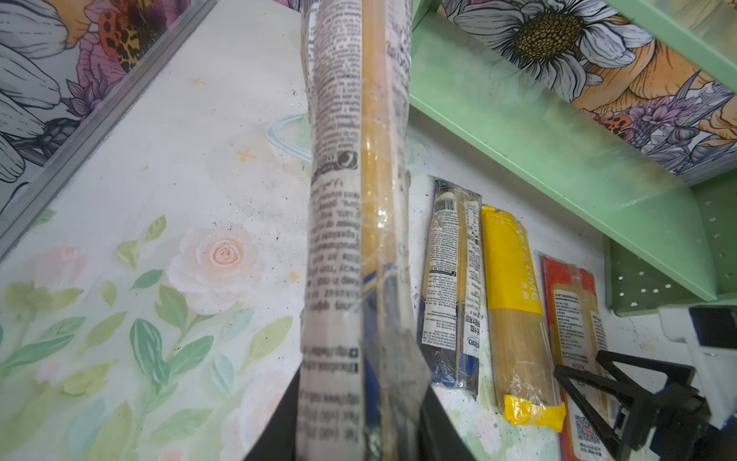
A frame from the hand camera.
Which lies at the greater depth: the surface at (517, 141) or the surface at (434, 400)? The surface at (517, 141).
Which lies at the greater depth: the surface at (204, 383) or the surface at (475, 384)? The surface at (475, 384).
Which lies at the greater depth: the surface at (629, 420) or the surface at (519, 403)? The surface at (519, 403).
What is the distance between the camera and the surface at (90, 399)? Approx. 228 mm.
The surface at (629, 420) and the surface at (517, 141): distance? Approx. 283 mm.
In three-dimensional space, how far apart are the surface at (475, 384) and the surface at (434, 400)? Approx. 304 mm.
